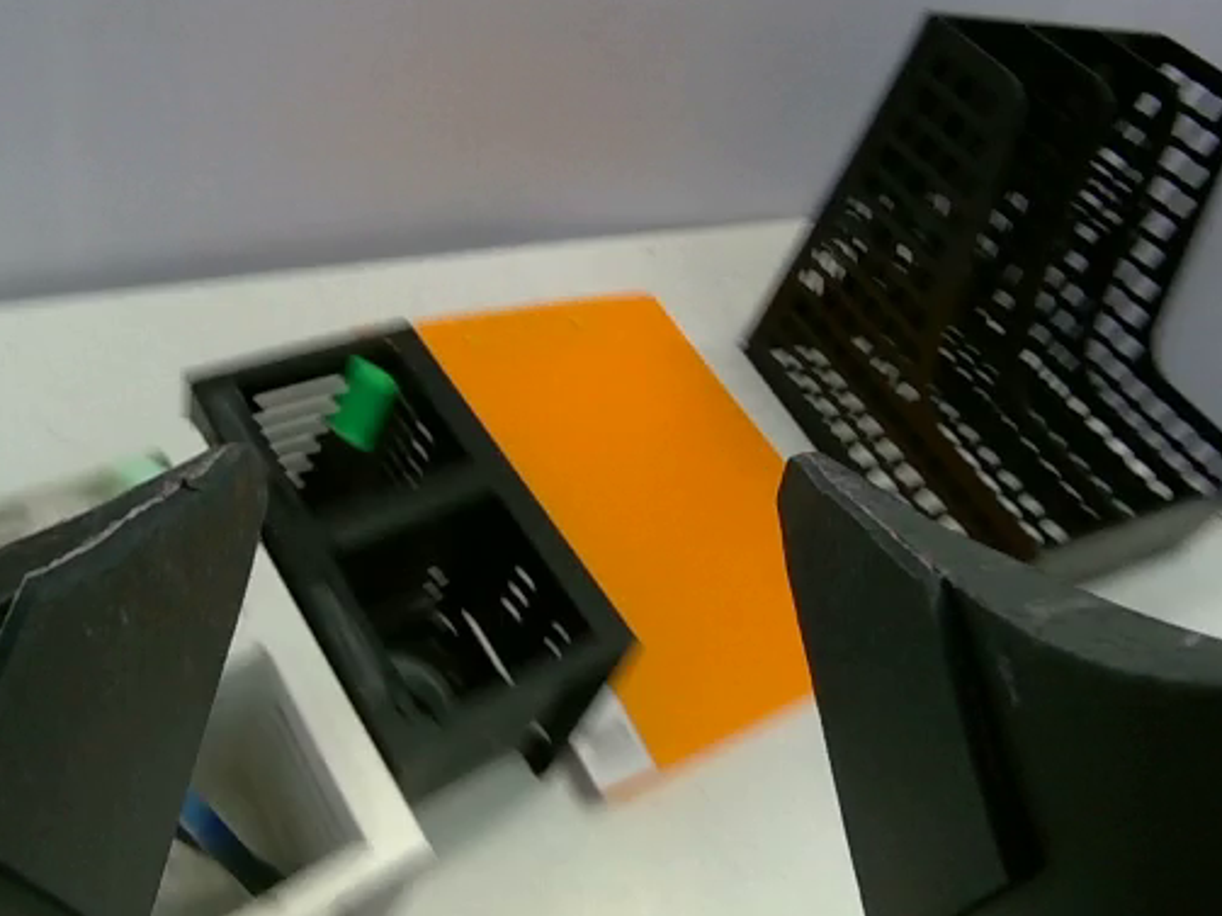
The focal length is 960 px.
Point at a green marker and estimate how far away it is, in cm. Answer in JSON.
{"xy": [370, 392], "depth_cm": 42.4}
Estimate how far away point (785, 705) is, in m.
0.515
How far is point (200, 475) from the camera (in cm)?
13.0
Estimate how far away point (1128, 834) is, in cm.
6.1
